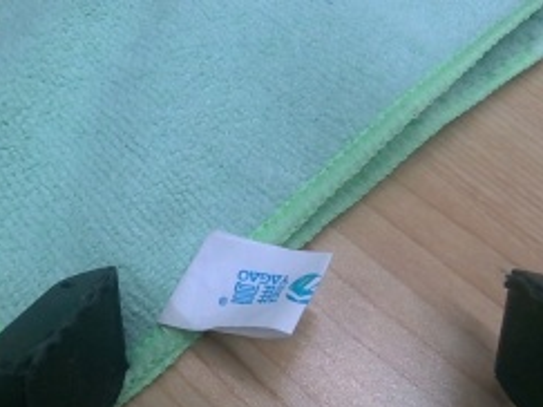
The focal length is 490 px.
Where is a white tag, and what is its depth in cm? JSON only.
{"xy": [249, 285], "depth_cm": 9.2}
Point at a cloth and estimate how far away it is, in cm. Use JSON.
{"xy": [117, 128], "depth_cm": 12.6}
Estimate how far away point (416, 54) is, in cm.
13.4
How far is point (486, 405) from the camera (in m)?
0.100
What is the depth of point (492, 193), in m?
0.123
